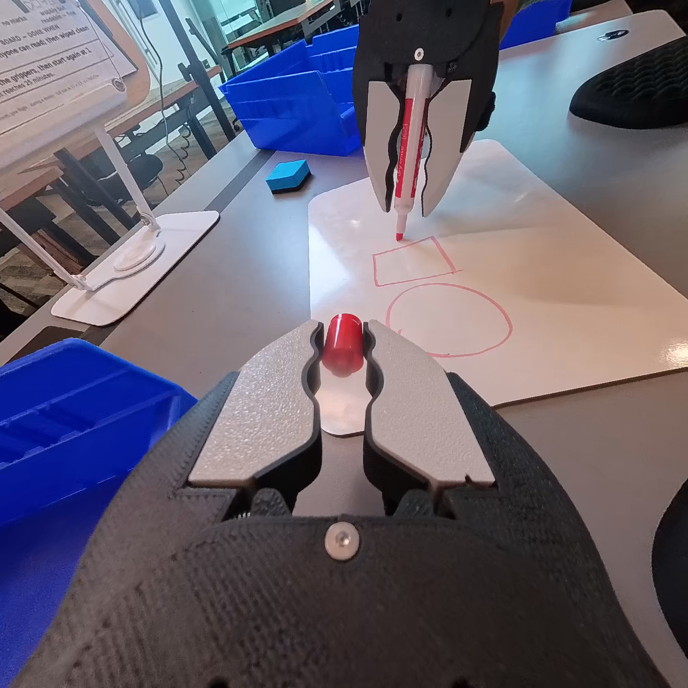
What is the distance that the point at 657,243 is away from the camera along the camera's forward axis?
0.196 m

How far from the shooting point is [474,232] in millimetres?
253

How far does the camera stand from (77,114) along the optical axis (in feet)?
0.927

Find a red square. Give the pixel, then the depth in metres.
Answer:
(411, 262), 0.253 metres

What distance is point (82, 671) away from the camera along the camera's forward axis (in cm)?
3.7

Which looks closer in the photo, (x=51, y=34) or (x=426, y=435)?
(x=426, y=435)

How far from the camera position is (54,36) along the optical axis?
0.285 m

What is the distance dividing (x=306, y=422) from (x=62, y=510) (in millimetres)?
243

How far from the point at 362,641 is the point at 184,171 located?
403.2cm

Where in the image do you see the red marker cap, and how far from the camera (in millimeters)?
(342, 346), 119 millimeters

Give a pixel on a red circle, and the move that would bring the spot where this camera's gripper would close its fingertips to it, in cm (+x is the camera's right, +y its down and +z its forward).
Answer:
[448,319], offset (7.5, -0.9, 6.2)

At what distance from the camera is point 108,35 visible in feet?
1.048

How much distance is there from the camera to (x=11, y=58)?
26.2 centimetres

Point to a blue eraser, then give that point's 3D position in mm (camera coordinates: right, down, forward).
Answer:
(288, 175), at (-75, -229, 393)

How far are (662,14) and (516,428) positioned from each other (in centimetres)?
68.1

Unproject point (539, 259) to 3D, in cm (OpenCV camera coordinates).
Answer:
(14.6, -6.3, 21.5)

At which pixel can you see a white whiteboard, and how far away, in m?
(558, 316), 0.184 m

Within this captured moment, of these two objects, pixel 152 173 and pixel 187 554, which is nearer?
pixel 187 554

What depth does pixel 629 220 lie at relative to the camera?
0.701ft

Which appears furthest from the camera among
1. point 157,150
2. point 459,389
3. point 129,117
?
point 157,150

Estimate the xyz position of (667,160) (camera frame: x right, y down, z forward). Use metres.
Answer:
(0.269, -0.153, 0.240)

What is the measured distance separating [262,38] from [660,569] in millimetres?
3892

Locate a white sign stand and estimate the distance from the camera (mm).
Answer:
(130,268), 388 mm
